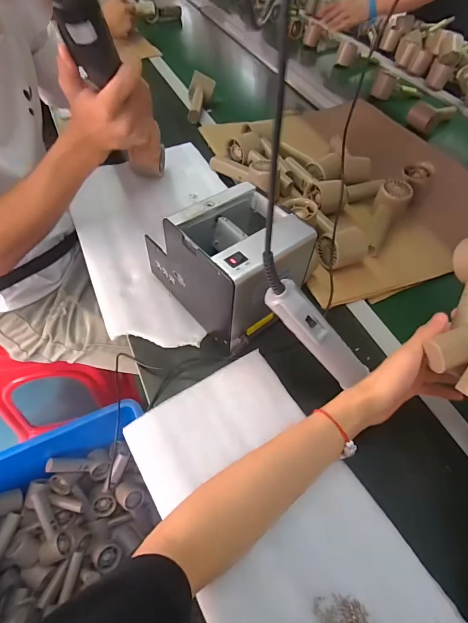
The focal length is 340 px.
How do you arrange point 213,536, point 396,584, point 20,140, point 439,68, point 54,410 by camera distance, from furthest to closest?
point 54,410 > point 439,68 > point 20,140 > point 396,584 > point 213,536

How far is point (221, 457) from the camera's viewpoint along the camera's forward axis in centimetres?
36.7

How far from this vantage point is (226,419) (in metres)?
0.39

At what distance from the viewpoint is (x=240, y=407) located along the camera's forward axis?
40.3cm

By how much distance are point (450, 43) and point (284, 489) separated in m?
1.16

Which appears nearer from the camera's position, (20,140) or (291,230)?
(291,230)

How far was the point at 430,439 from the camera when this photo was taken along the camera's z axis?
399mm

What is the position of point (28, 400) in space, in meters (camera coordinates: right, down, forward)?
(-0.645, 0.278, 1.076)

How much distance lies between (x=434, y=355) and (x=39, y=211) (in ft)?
1.68

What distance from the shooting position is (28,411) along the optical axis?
1.08 metres

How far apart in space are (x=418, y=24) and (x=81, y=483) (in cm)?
163.7

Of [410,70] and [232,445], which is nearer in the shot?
[232,445]

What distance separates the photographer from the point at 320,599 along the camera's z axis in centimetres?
30.5

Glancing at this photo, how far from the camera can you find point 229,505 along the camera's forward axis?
28.5 cm

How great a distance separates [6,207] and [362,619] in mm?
594

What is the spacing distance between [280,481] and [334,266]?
12.37 inches

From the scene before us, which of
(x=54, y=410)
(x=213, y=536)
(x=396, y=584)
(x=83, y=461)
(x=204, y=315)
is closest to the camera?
(x=213, y=536)

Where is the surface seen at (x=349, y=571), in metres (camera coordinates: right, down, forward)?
(0.106, 0.240, 0.316)

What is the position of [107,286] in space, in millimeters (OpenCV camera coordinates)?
(-180, -36, 491)

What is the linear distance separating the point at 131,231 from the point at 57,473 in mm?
626

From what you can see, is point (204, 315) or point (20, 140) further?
point (20, 140)

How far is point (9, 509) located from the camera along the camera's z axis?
78.9cm

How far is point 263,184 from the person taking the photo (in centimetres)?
57.7
